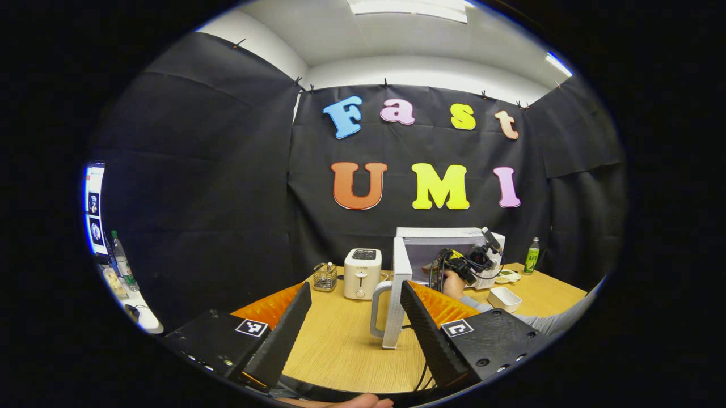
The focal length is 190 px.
Query: What depth would a depth sensor at the camera report for the wall cloth at pixel (x=216, y=187) (millimetres)? Number only. Answer 'not visible' if you can't see it.
Result: 585
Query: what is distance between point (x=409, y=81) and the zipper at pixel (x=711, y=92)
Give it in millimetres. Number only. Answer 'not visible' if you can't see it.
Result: not visible
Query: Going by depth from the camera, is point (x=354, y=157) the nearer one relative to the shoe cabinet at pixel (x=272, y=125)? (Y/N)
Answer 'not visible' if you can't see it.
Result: not visible
Query: Point (x=334, y=224) is how far from the camera (millimetres)? Number only.
Result: 971
Query: Along the viewing direction, how far away is point (x=489, y=228) (millimetres)? Number only.
Result: 861
Query: Point to a microwave, then give the depth in millimetres. Answer 'not visible' if you can't see it.
Result: (x=401, y=260), 334 millimetres
Query: Is the toaster at less than 300 millimetres from the camera? (Y/N)
Answer 'not visible' if you can't see it.
Result: N
